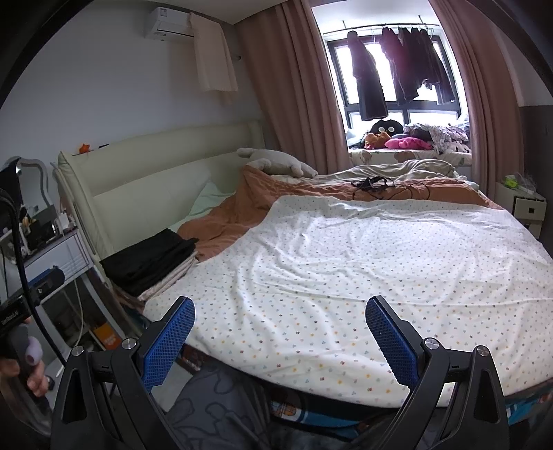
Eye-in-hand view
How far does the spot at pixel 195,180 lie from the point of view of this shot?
Maybe 135.1 cm.
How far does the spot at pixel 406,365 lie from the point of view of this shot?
Maybe 6.1 cm.
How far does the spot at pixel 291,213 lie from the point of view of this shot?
Maybe 102.4 cm.
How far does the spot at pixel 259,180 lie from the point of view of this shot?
Maybe 127.2 cm.
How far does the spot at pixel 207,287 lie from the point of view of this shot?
Maybe 53.5 cm.
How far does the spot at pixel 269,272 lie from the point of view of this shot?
Maybe 56.7 cm.
